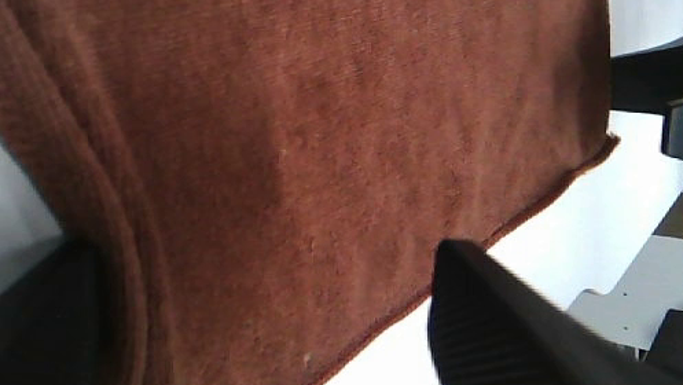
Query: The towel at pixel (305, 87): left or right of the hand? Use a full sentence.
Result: To grasp the towel at pixel (305, 87), the jaws have to slide right.
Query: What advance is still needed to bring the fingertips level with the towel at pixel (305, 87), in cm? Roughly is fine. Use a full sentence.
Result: Along where the gripper points, the separation between its tips and the towel at pixel (305, 87) is 4 cm.
